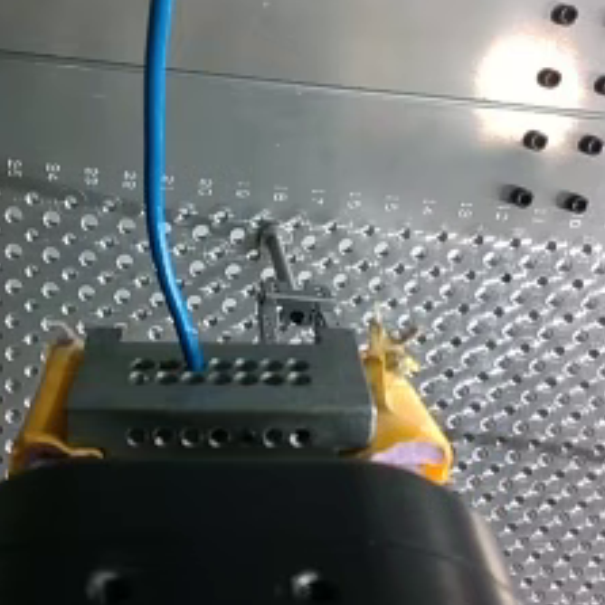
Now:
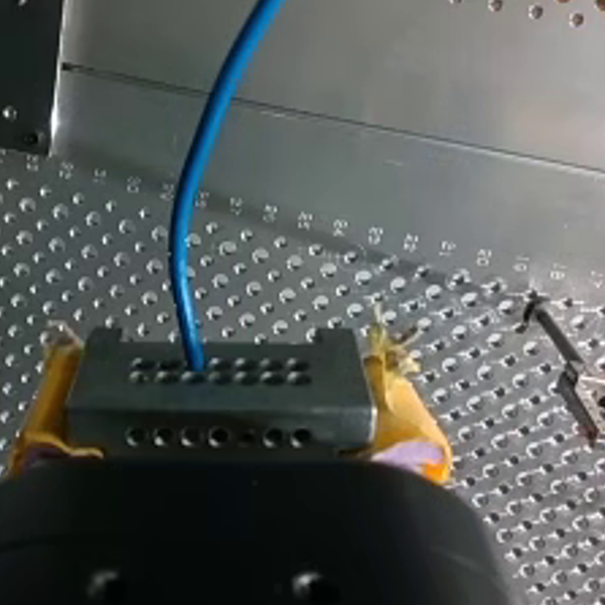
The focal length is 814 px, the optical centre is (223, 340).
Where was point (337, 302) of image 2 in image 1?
[67, 252]
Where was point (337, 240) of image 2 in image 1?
[53, 185]
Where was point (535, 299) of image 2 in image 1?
[264, 225]
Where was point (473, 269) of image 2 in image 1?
[197, 201]
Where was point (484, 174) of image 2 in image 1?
[189, 99]
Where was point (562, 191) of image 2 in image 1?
[269, 108]
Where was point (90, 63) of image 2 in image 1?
out of view
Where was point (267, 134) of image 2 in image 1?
out of view
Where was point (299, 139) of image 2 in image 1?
out of view
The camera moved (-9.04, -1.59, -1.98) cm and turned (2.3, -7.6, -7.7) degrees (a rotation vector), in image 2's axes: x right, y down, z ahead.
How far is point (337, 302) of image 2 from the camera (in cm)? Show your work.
Same point in image 1: (67, 252)
Lens distortion: small
With the camera's turn undone = (67, 252) rotated by (-2.3, 7.6, 7.7) degrees = (188, 273)
Disparity in x = 188 - 337 = -149 px
Pixels from centre = 188 - 223 = -35 px
Depth = (focal length * move right - pixels from centre * move ahead) / disparity = (814 * (-9.04) - (-35) * (-1.98)) / (-149) = (-7358.56 - 69.3) / (-149) = -7427.86 / (-149) = 49.9 cm
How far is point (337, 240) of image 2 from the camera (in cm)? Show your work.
Same point in image 1: (53, 185)
Lens distortion: small
With the camera's turn undone = (53, 185) rotated by (-2.3, 7.6, 7.7) degrees = (183, 207)
Disparity in x = 183 - 337 = -154 px
Pixels from centre = 183 - 223 = -40 px
Depth = (focal length * move right - pixels from centre * move ahead) / disparity = (814 * (-9.04) - (-40) * (-1.98)) / (-154) = (-7358.56 - 79.2) / (-154) = -7437.76 / (-154) = 48.3 cm
